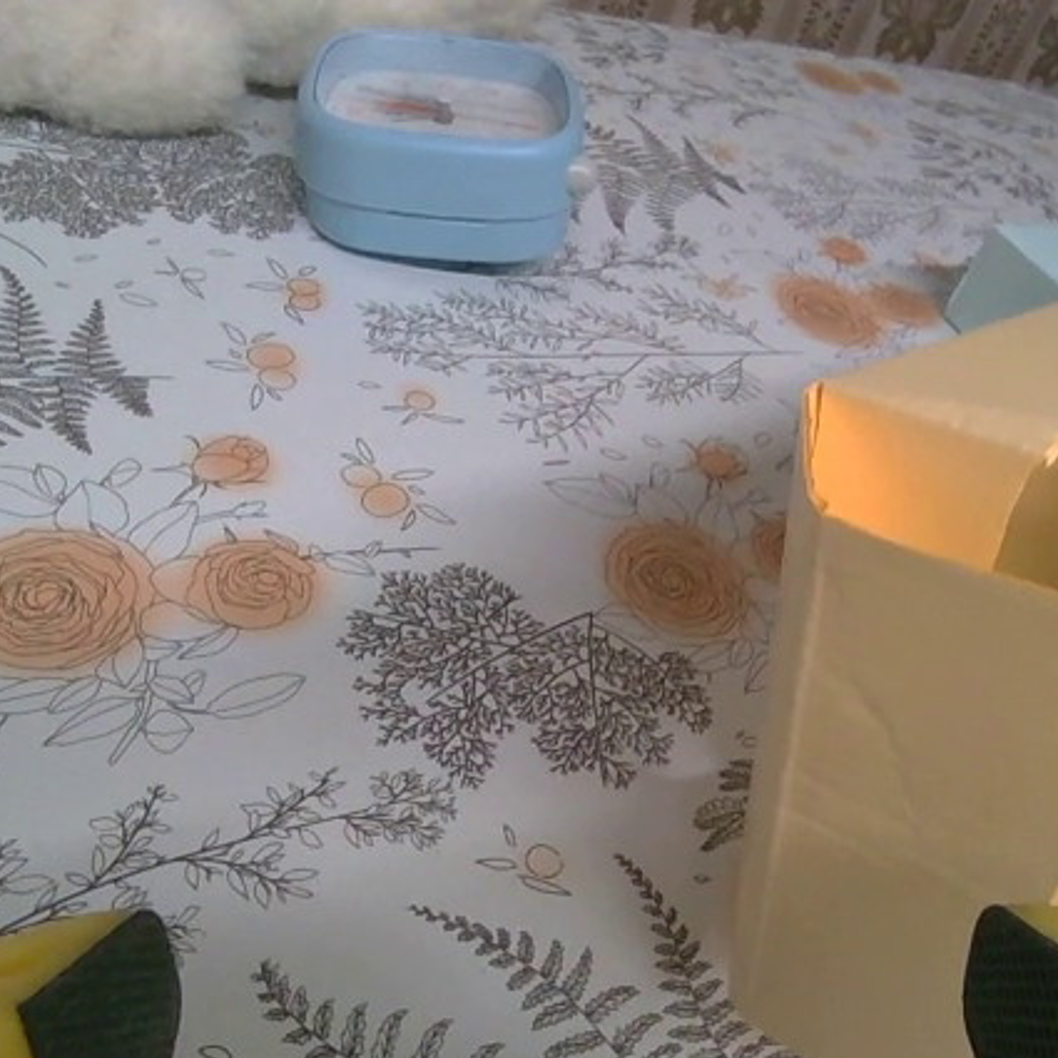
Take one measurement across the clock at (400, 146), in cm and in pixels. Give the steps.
True size ≈ 8.7 cm
Endpoints: (297, 146), (583, 146)
Size in pixels = 583 − 297 = 286 px
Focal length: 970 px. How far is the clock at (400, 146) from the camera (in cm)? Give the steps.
Distance from the camera = focal length × true size / size in pixels = 970 × 8.7 / 286 = 29.5 cm
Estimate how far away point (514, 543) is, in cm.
24.8
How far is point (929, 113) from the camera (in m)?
0.56
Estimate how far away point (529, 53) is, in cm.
33.9
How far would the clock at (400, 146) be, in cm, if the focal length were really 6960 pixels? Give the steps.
Distance from the camera = focal length × true size / size in pixels = 6960 × 8.7 / 286 = 211.7 cm
